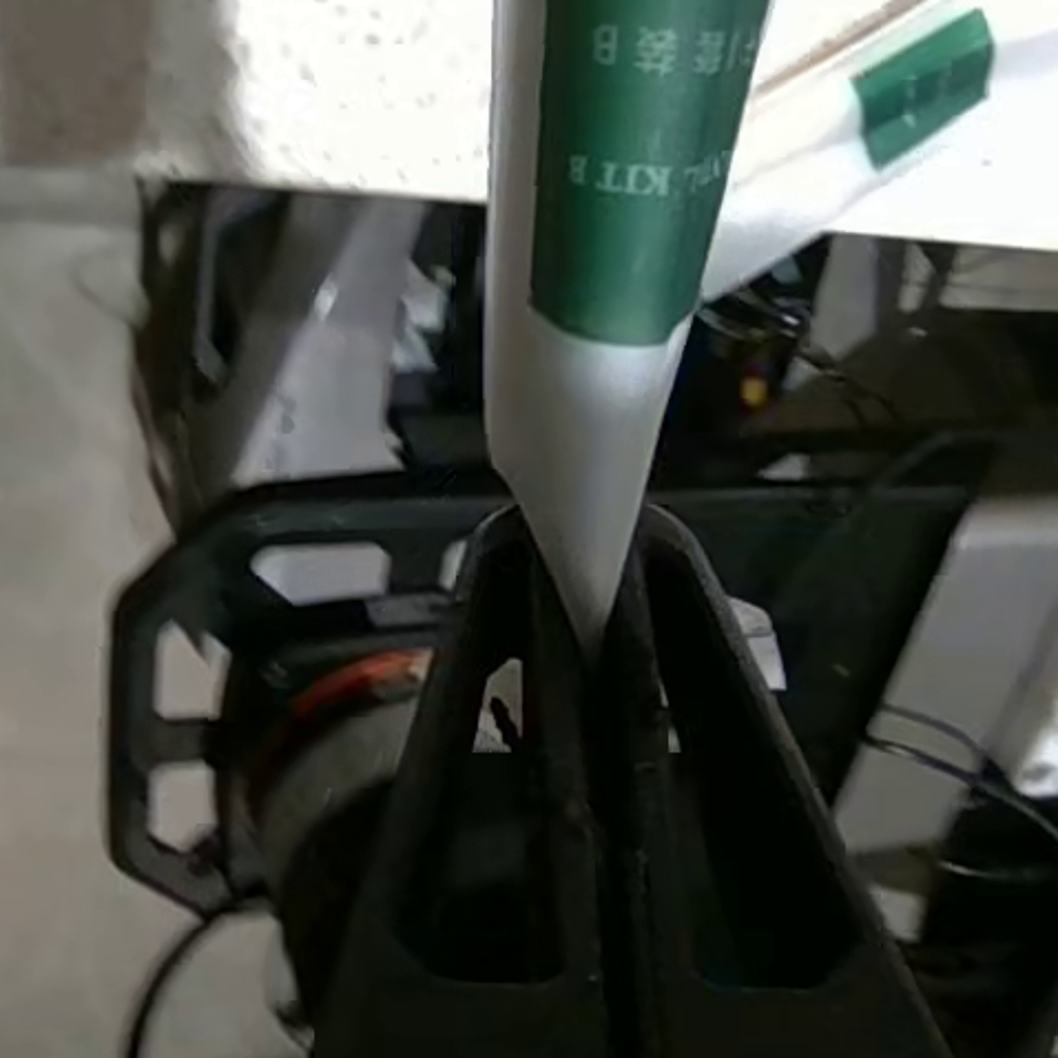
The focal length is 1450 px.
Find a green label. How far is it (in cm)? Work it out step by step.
Pixel: (924, 87)
Endpoints: (864, 125), (992, 50)
Apparent size = sqrt((992 - 864)^2 + (125 - 50)^2) = 148 px
True size: about 3.0 cm
Distance = focal length * true size / apparent size = 1450 * 3.0 / 148 = 29.4 cm
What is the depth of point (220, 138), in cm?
26.6
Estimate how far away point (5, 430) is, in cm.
93.7
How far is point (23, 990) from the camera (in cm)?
123.3
